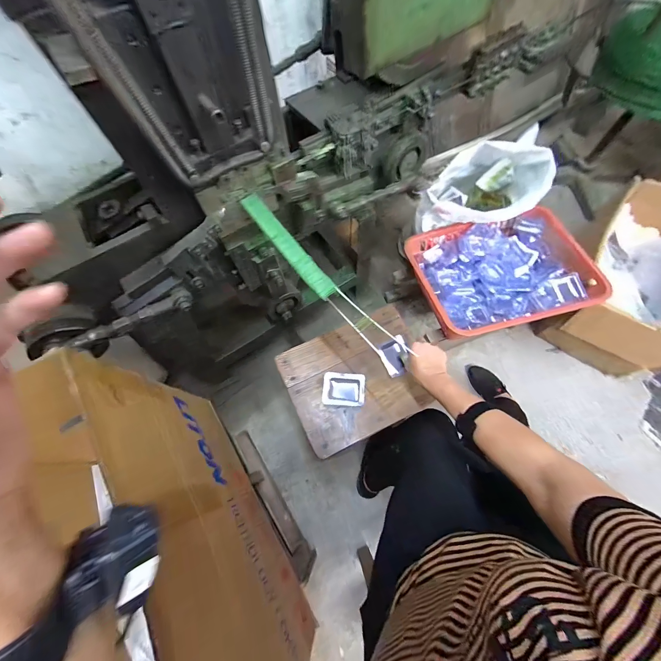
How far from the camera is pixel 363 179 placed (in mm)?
713

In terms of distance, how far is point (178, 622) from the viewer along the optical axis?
30.2 cm

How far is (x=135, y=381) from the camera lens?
1.753ft

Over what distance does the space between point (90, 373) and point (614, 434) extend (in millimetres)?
1551

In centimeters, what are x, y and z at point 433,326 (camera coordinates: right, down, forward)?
(42.9, -1.8, 117.9)

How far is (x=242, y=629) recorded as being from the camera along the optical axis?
380mm

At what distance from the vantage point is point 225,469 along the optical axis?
62.8 centimetres

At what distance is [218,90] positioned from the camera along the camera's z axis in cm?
41.9

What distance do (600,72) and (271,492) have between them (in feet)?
7.17

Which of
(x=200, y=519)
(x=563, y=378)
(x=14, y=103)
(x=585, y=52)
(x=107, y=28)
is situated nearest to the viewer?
(x=107, y=28)

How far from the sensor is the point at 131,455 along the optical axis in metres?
0.41

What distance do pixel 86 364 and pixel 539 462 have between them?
0.65 meters

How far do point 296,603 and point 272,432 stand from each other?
49.6 cm

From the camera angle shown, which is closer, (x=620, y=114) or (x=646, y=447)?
(x=646, y=447)

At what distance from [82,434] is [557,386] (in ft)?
4.56

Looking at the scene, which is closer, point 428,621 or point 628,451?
point 428,621

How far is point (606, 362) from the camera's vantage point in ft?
3.38

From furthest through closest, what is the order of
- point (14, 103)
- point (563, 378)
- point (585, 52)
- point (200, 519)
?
1. point (585, 52)
2. point (563, 378)
3. point (14, 103)
4. point (200, 519)

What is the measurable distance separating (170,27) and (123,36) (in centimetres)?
5.7

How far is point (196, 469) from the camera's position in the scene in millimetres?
517

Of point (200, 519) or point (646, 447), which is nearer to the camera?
point (200, 519)

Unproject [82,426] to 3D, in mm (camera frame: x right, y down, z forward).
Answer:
(-327, 127, 374)

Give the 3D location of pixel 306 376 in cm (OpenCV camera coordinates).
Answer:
(-5.5, 10.5, 64.3)
